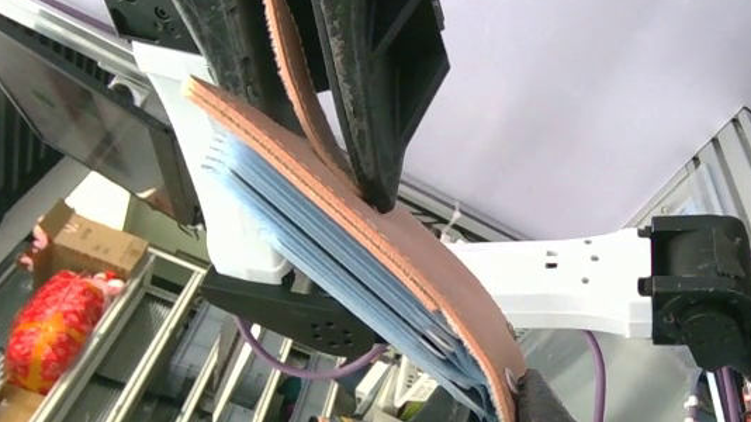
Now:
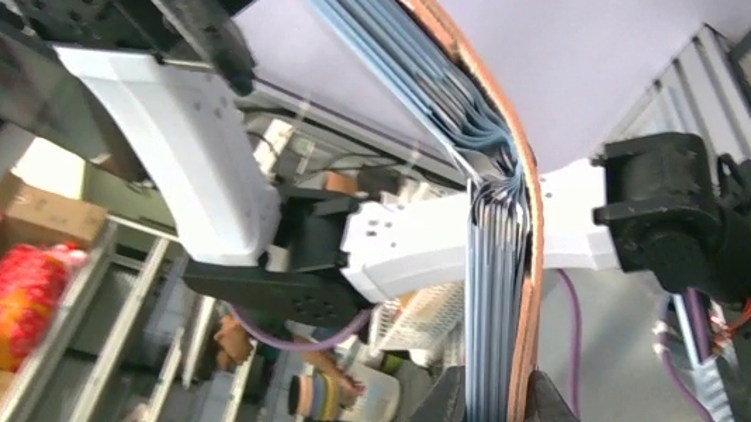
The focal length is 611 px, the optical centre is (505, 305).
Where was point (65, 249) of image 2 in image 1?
[104, 278]
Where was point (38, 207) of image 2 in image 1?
[84, 236]
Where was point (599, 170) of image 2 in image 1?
[646, 242]
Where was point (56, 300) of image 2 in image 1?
[91, 326]
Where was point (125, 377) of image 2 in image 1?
[147, 406]
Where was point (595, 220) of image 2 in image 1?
[640, 290]
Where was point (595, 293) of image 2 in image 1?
[625, 361]
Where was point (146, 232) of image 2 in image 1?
[182, 266]
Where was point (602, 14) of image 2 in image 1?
[646, 94]
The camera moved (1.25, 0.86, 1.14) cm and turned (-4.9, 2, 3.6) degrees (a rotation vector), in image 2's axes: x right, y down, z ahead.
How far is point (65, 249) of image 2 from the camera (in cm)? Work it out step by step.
Same point in image 1: (104, 278)
Lens distortion: small
Corrected for the turn = (104, 278) rotated by (4.9, -2, -3.6) degrees = (68, 251)
Disparity in x = 68 - 65 = 3 px, too small to triangulate
Estimated depth ~ 348.6 cm
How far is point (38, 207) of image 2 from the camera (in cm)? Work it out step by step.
Same point in image 1: (84, 236)
Lens distortion: small
Corrected for the turn = (84, 236) rotated by (4.9, -2, -3.6) degrees = (41, 208)
Disparity in x = 41 - 38 = 3 px, too small to triangulate
Estimated depth ~ 344.8 cm
